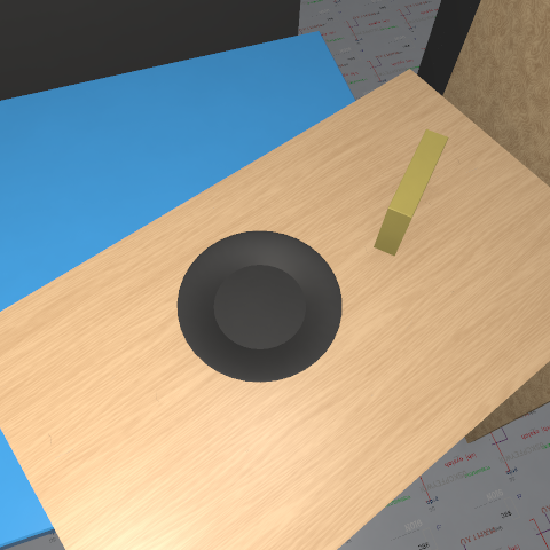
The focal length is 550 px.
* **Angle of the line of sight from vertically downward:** 27°
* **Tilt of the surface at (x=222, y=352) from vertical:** 75°
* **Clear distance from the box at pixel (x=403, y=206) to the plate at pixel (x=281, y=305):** 65 millimetres
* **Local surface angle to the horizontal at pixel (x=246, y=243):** 13°
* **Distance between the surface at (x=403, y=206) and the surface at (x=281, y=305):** 171 millimetres
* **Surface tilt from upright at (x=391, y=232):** 0°
